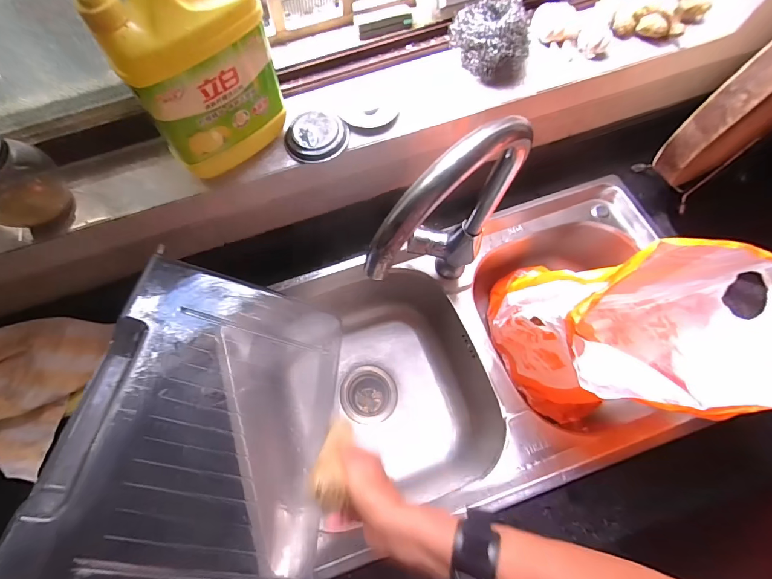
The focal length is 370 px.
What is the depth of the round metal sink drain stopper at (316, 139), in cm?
48.1
